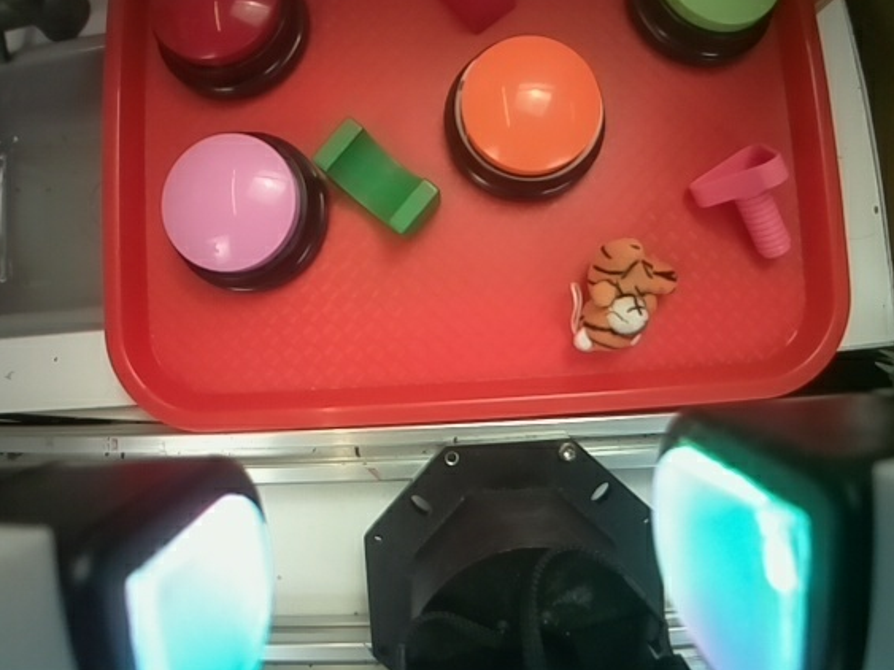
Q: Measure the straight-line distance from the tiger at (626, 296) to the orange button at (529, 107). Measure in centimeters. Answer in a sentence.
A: From the tiger at (626, 296) to the orange button at (529, 107) it is 10.6 cm.
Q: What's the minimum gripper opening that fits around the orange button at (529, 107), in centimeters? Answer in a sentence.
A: The span of the orange button at (529, 107) from edge to edge is 7.4 cm.
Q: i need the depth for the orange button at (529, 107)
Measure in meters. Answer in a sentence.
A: The orange button at (529, 107) is at a depth of 0.259 m.
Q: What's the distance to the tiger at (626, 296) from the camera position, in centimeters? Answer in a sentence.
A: The tiger at (626, 296) lies at roughly 26.2 cm from the camera.
